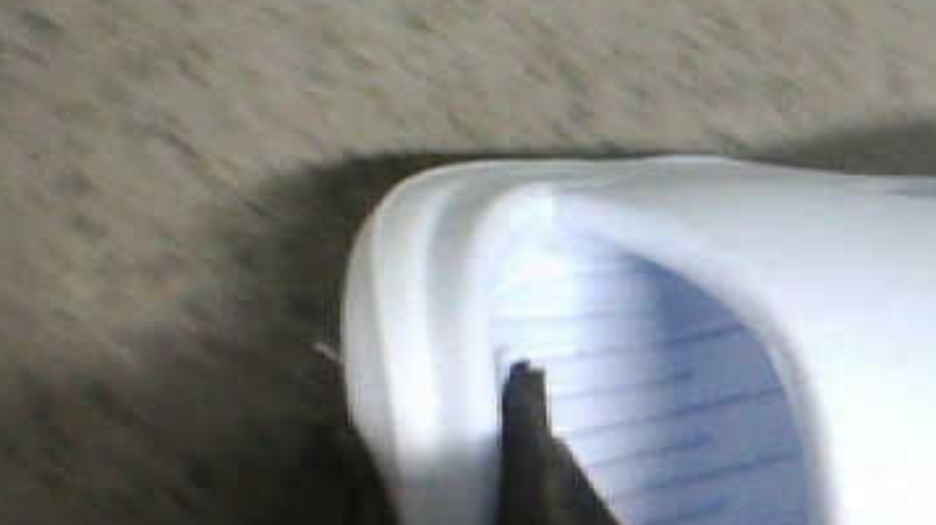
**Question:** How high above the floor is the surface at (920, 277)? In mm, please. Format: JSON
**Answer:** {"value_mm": 36}

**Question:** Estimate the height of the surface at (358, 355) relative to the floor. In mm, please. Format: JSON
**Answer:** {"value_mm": 16}

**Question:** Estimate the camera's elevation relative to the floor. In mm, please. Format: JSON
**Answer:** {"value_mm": 127}

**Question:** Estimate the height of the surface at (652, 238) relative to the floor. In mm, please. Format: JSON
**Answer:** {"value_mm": 19}

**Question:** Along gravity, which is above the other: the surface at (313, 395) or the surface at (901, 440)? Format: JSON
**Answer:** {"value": "surface at (901, 440)"}

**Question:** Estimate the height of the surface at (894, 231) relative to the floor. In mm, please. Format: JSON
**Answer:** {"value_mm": 33}

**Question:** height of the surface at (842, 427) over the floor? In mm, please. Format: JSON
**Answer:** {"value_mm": 37}

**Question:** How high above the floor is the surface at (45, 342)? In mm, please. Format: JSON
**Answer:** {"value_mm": 0}

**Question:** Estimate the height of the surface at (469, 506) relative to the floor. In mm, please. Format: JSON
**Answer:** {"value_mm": 27}

